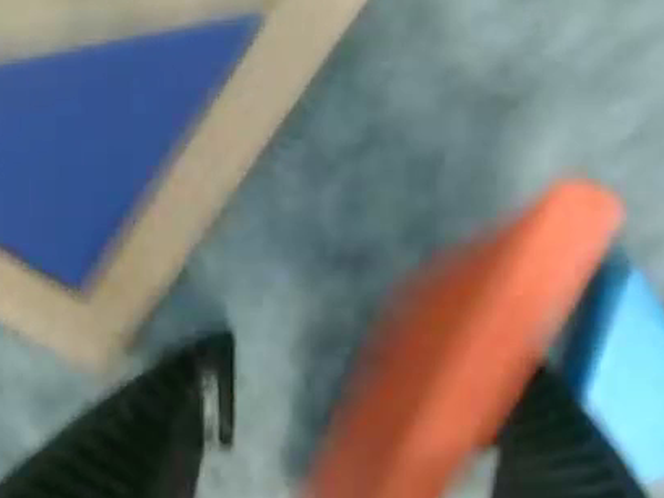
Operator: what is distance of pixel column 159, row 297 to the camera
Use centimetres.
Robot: Around 10.6 cm
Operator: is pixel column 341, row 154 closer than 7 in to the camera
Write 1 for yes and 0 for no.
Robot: 1
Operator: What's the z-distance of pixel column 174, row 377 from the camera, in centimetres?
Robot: Around 10.5 cm
